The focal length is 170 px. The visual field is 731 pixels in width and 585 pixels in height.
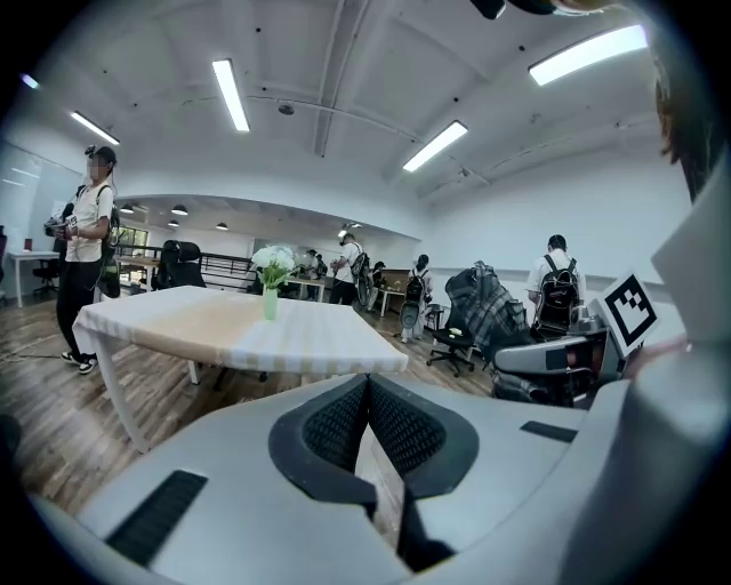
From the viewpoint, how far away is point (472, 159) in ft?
7.85

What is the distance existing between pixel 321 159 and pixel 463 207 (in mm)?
3464

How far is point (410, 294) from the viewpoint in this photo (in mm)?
3266

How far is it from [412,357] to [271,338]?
2.49 meters

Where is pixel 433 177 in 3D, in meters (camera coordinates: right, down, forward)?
(1.596, -2.740, 3.545)

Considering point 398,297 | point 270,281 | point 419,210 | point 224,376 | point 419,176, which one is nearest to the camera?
point 270,281

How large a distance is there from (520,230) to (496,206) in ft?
2.42

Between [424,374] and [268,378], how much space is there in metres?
1.86

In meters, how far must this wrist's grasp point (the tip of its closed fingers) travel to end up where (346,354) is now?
0.45

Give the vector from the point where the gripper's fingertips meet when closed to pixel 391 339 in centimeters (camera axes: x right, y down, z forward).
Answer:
(47.3, 88.4, 318.5)

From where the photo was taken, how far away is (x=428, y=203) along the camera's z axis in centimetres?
441.9

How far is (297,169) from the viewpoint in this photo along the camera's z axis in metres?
3.26

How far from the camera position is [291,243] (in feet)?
19.95

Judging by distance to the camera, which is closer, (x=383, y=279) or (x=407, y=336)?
(x=407, y=336)

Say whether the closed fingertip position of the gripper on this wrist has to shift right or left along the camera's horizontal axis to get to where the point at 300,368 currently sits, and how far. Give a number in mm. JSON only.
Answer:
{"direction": "left", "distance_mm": 204}

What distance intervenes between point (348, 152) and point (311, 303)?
3774 mm

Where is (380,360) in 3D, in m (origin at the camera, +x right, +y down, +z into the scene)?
(0.046, 0.220, 0.533)

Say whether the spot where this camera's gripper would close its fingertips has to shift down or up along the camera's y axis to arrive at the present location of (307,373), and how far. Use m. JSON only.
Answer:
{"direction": "down", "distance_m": 0.193}

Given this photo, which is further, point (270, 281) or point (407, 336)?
point (407, 336)

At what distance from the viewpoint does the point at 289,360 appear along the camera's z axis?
0.46 meters

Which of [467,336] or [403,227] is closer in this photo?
[467,336]

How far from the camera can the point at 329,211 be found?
3.63 metres

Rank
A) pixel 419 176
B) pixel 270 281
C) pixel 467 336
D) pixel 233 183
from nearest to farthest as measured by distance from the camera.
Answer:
pixel 270 281 → pixel 467 336 → pixel 233 183 → pixel 419 176

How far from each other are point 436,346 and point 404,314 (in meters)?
0.91

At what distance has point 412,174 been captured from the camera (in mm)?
3612

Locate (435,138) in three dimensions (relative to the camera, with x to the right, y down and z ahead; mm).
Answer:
(954, -2121, 1830)

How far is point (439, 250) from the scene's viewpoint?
4.14 metres
